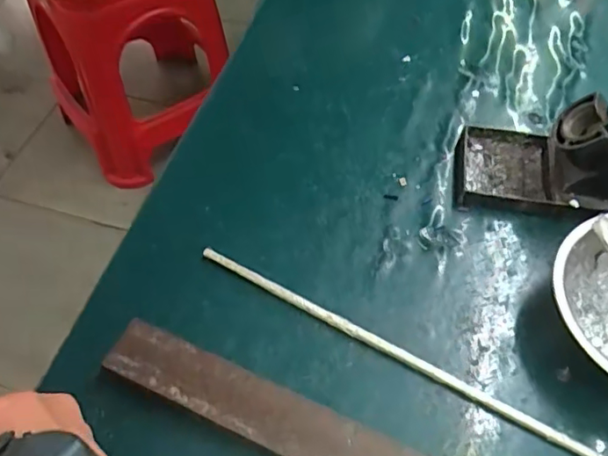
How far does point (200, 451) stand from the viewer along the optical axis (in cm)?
30.2

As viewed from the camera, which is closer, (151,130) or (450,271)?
(450,271)

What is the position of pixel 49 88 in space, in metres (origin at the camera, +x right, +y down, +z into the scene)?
(-0.577, -0.316, 1.288)

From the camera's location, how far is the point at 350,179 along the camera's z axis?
41.8 cm

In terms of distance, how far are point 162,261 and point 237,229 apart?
56mm

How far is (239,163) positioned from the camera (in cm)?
43.5

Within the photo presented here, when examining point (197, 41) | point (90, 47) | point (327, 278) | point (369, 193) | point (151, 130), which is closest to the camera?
point (327, 278)

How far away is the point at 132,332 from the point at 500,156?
0.296 meters

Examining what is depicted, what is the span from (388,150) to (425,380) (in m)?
0.183

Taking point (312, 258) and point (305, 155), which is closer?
point (312, 258)

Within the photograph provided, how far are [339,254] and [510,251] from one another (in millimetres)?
118

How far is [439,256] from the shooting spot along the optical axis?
0.381 metres

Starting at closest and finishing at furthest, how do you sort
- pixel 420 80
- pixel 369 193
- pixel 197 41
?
pixel 369 193, pixel 420 80, pixel 197 41

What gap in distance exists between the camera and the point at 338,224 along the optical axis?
0.401 metres

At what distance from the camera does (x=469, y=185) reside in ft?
1.328

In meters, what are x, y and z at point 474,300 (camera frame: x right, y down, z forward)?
(0.112, 0.048, 0.361)

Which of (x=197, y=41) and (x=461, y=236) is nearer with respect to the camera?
(x=461, y=236)

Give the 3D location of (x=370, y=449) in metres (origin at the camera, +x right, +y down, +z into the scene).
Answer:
(0.036, 0.119, 0.292)

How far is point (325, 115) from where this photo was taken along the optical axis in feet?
1.491

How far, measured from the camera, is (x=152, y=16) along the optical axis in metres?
1.026

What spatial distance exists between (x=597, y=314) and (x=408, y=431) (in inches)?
5.79

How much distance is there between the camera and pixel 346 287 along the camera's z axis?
0.366 meters

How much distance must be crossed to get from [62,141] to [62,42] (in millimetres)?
292
